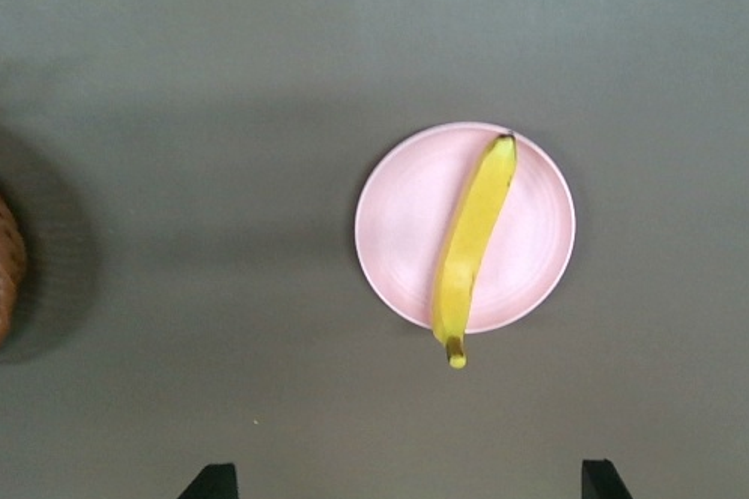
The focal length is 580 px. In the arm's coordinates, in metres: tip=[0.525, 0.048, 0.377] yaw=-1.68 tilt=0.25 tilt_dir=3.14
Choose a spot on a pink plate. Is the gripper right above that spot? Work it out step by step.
Pink plate: pixel (409, 196)
Where the gripper would land: (419, 172)
Gap right in the image ≈ -0.009 m
Gap up in the image ≈ -0.021 m
Image right, in the arm's axes = (cos(yaw), sin(yaw)) = (cos(-1.68), sin(-1.68)) = (-0.109, -0.994)
Image up, in the arm's axes = (-sin(yaw), cos(yaw)) = (0.994, -0.109)
Move = gap right × image right + gap up × image up = -0.009 × (-0.109, -0.994) + (-0.021) × (0.994, -0.109) = (-0.020, 0.011) m
Target = tip + move = (0.525, 0.048) + (-0.020, 0.011) = (0.505, 0.059) m
Distance to move = √((-0.020)² + 0.011²) = 0.023 m
Lined up (within 0.02 m)? 0.023 ≥ 0.02, so no
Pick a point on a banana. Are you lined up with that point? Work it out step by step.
Banana: pixel (486, 185)
Where the gripper would land: (419, 172)
Gap right in the image ≈ 0.057 m
Gap up in the image ≈ -0.006 m
Image right, in the arm's axes = (cos(yaw), sin(yaw)) = (cos(-1.68), sin(-1.68)) = (-0.109, -0.994)
Image up, in the arm's axes = (-sin(yaw), cos(yaw)) = (0.994, -0.109)
Move = gap right × image right + gap up × image up = 0.057 × (-0.109, -0.994) + (-0.006) × (0.994, -0.109) = (-0.012, -0.056) m
Target = tip + move = (0.525, 0.048) + (-0.012, -0.056) = (0.513, -0.008) m
Distance to move = √((-0.012)² + (-0.056)²) = 0.057 m
Lined up (within 0.02 m)? 0.057 ≥ 0.02, so no
